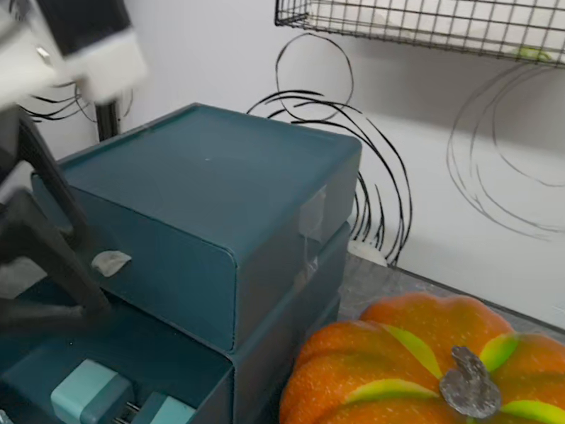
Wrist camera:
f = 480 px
Input: What distance separates the surface at column 538, row 194 from the camera?
Output: ~59.9 cm.
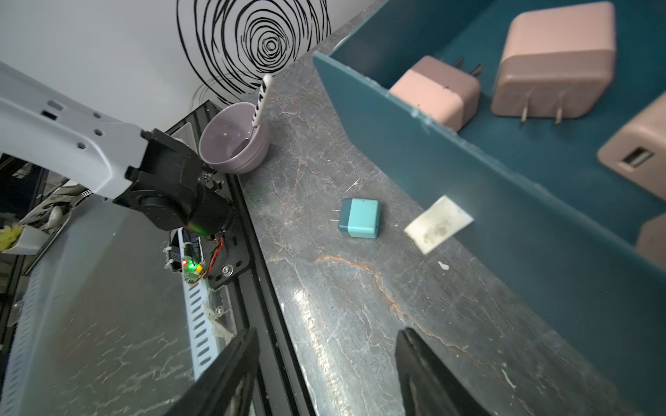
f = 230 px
Input: What distance separates the surface at column 398, row 18 from the camera?
Output: ~13.1 cm.
